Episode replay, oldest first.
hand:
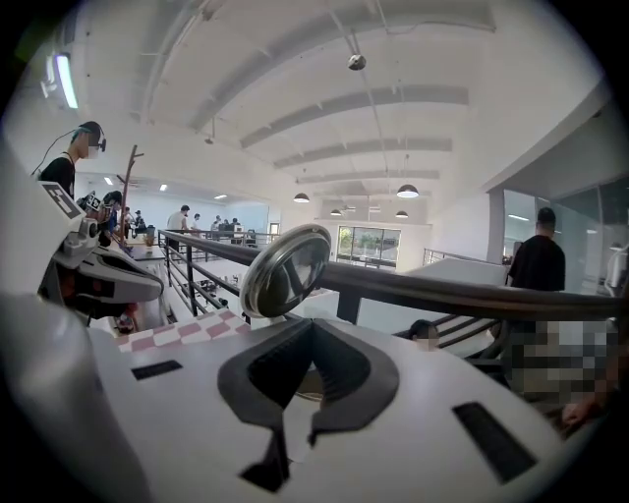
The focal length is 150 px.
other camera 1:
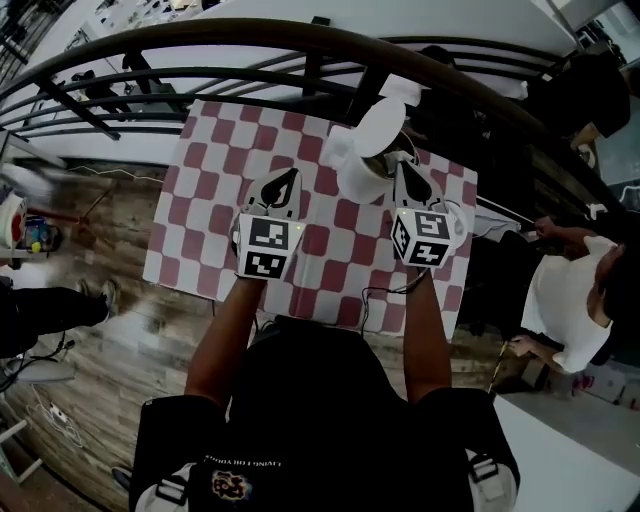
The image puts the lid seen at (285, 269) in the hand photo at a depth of 0.5 ft.
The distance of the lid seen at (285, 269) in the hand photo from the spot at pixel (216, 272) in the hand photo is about 15.5 ft.
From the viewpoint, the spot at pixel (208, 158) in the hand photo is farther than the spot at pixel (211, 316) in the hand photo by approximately 9.8 ft.
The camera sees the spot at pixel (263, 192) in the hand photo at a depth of 16.8 ft.
